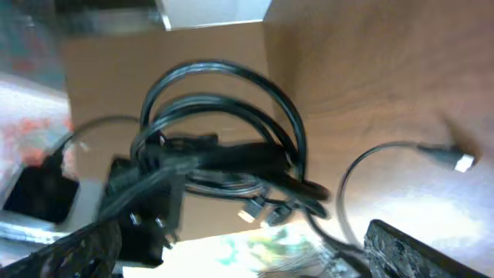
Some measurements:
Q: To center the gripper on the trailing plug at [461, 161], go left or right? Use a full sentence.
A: To center on the trailing plug at [461, 161], the arm must translate right.
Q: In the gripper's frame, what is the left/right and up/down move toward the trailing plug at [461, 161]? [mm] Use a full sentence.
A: The alignment correction needed for the trailing plug at [461, 161] in the gripper's frame is 239 mm to the right and 66 mm down.
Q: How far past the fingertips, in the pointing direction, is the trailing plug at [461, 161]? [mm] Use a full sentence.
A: The along-axis distance from the fingertips to the trailing plug at [461, 161] works out to 169 mm.
